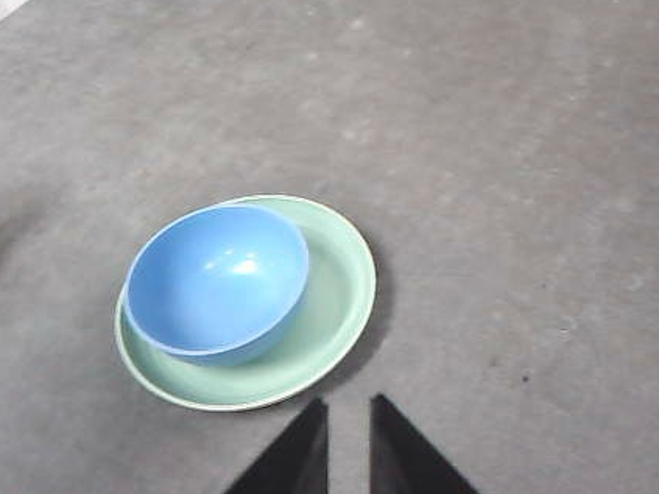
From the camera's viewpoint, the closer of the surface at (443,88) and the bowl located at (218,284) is the bowl located at (218,284).
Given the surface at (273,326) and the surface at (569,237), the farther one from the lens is the surface at (569,237).
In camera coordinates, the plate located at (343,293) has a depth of 54 cm.
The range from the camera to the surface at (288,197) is 63 cm.
